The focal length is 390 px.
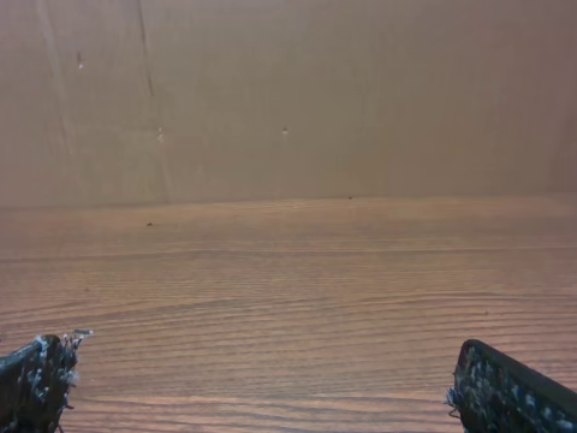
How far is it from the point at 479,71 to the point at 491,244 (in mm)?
251

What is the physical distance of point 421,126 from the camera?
1.957ft

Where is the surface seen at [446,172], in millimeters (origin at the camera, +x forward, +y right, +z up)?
(628, 249, 69)

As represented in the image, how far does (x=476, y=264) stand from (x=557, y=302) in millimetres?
86

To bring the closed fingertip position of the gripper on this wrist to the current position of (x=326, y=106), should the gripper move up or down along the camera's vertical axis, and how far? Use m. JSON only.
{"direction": "up", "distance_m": 0.197}

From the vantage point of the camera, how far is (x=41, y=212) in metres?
0.617

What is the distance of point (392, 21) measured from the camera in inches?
21.04

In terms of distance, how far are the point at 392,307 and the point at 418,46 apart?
37.0 centimetres

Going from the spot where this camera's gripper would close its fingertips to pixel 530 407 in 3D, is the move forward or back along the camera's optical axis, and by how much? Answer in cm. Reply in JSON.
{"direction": "back", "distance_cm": 2.3}

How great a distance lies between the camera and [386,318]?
0.379 metres

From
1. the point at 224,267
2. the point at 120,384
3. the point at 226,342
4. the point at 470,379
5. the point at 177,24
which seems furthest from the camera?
the point at 177,24

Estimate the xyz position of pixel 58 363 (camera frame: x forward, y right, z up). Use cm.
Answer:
(8.3, -5.1, -3.2)

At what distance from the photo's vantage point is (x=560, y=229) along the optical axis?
0.532 meters

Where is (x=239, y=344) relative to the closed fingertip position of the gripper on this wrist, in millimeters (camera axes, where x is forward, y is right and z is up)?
(255, -39, -81)

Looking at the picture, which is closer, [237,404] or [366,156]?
[237,404]

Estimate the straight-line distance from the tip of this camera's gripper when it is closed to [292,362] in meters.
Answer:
0.252

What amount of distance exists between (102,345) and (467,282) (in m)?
0.375

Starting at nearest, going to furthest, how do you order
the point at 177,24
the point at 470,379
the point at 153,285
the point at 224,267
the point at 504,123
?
the point at 470,379 < the point at 153,285 < the point at 224,267 < the point at 177,24 < the point at 504,123

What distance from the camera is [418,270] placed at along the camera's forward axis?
0.452 meters

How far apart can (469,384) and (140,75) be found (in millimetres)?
583

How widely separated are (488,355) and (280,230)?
0.461 m

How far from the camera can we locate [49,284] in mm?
435

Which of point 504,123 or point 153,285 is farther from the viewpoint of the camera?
point 504,123

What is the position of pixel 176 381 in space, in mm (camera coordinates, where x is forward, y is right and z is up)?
(313, -92, -135)

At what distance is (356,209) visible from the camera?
599mm

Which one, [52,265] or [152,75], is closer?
[52,265]

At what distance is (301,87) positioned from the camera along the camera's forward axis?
0.568 metres
